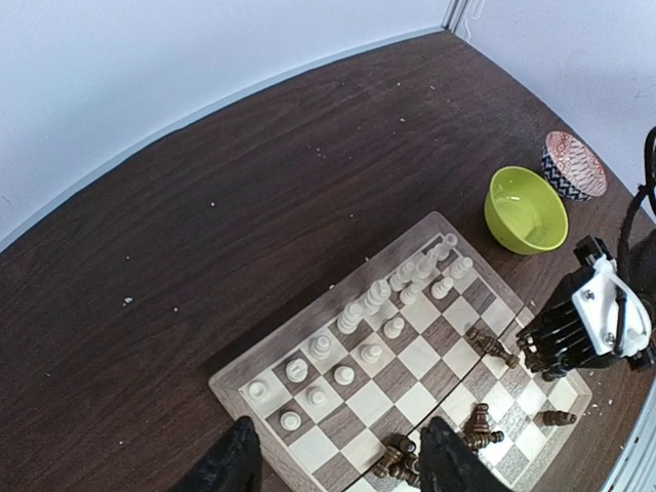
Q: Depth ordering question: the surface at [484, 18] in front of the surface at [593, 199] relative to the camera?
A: no
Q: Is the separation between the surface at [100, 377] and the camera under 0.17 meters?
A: no
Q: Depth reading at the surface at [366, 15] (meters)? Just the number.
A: 0.494
